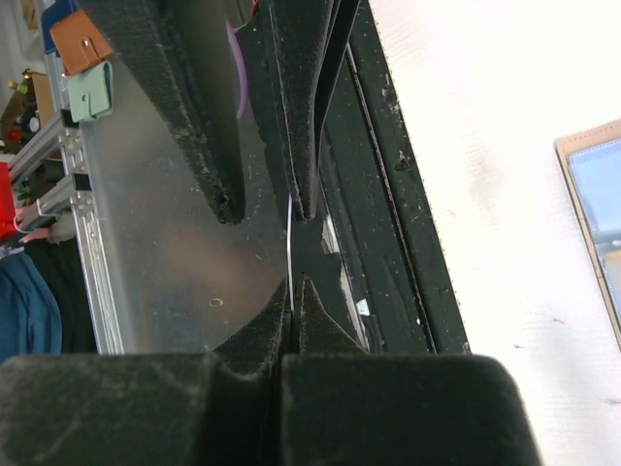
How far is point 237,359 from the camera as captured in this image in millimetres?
73

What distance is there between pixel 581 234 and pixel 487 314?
0.090m

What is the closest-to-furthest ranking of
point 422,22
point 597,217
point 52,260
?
point 597,217 → point 422,22 → point 52,260

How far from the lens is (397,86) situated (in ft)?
1.115

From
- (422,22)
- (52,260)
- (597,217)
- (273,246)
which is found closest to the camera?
(597,217)

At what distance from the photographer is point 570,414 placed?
27.8 cm

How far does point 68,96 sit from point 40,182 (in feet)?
0.615

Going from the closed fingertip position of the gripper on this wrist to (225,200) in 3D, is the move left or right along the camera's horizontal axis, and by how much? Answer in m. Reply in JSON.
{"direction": "left", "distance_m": 0.019}

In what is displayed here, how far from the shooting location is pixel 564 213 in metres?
0.274

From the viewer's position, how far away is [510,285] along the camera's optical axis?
0.296 m

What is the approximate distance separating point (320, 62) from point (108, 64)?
2.104 feet

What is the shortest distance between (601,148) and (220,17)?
0.268 meters

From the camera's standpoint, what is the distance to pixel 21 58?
2.114 metres

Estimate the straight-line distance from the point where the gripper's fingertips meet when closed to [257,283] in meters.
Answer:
0.306

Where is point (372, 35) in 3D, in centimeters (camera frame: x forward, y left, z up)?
(35.1, -5.5, 18.5)

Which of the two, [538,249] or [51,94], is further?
[51,94]

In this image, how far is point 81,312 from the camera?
85.0 cm

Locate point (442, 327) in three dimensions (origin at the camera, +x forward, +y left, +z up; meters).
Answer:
(0.329, -0.113, -0.080)

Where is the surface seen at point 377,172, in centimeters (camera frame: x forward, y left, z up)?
(35.6, -6.0, 5.9)

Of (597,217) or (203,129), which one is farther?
(597,217)

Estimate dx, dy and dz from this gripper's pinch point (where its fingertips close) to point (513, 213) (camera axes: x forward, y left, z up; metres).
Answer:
(0.144, -0.161, 0.037)

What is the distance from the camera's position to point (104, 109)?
590 mm

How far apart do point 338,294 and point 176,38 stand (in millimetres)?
328

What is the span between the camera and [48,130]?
0.686 m

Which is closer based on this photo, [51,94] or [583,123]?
[583,123]

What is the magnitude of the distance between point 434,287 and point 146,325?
0.450m

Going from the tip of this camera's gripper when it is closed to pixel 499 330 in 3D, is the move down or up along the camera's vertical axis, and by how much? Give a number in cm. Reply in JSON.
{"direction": "down", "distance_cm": 5.7}
